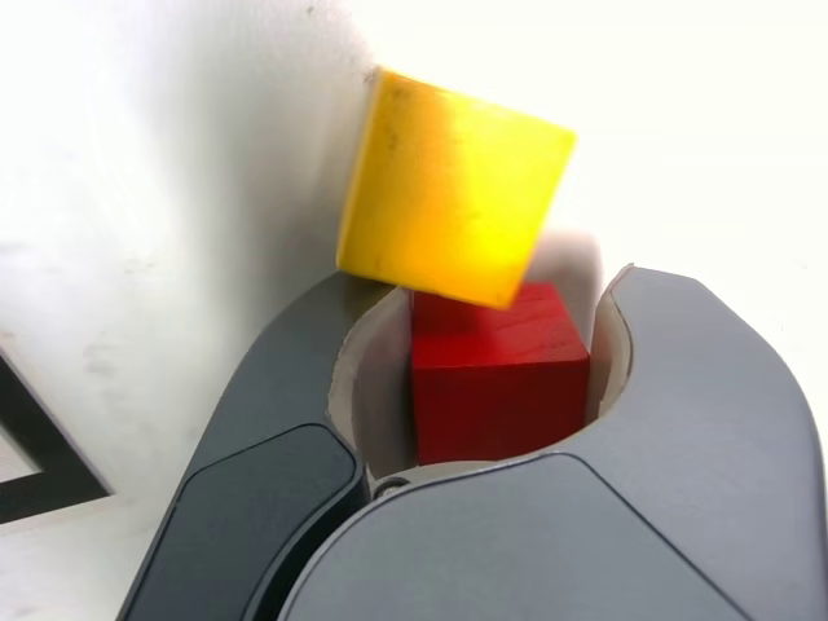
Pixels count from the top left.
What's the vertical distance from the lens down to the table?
139 millimeters
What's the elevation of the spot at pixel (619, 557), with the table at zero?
107 millimeters
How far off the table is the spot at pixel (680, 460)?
97 millimeters
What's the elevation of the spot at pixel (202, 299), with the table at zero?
0 millimeters
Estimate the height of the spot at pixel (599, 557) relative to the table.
107 millimeters
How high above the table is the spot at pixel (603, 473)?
97 millimeters
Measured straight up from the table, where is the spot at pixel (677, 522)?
104 millimeters
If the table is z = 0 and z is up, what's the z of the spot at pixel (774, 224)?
0 millimeters
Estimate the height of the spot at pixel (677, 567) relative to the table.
109 millimeters
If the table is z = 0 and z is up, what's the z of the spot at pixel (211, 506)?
90 millimeters
